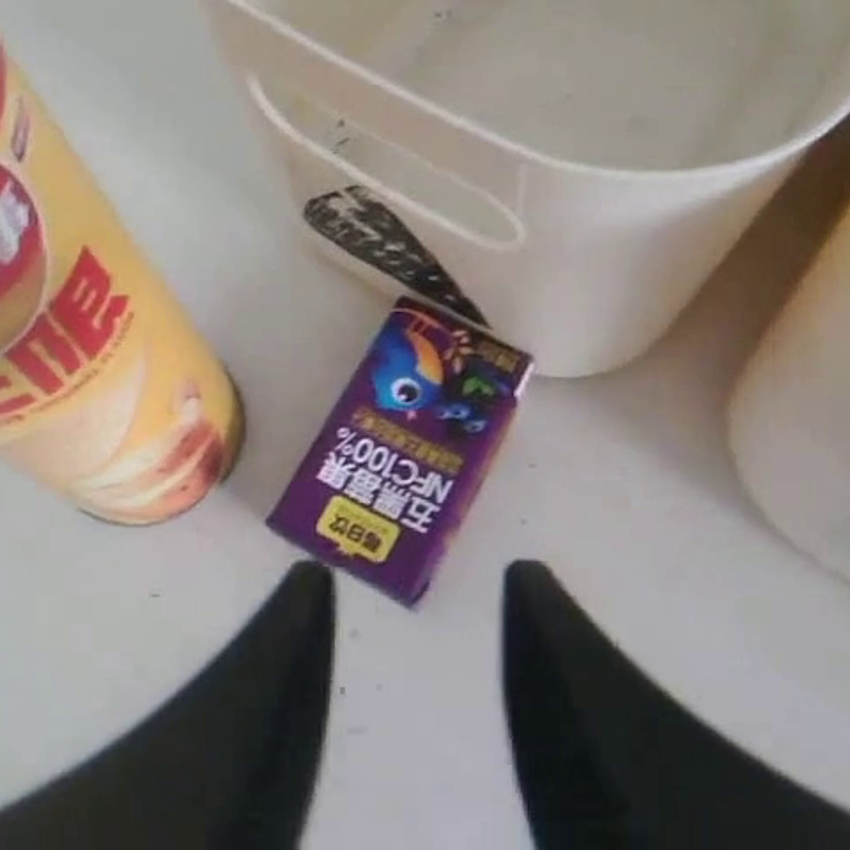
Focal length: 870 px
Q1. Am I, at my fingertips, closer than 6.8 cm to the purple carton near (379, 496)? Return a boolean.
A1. false

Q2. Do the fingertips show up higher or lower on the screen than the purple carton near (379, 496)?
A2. lower

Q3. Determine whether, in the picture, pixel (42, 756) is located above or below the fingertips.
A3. below

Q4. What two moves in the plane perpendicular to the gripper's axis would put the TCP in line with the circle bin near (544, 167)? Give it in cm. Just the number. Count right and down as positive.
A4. (+2.3, -5.3)

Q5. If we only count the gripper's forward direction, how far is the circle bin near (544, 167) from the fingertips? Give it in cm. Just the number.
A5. 6.8

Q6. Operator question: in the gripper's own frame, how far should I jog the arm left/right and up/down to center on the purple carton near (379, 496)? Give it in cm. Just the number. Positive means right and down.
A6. (-1.3, +4.9)

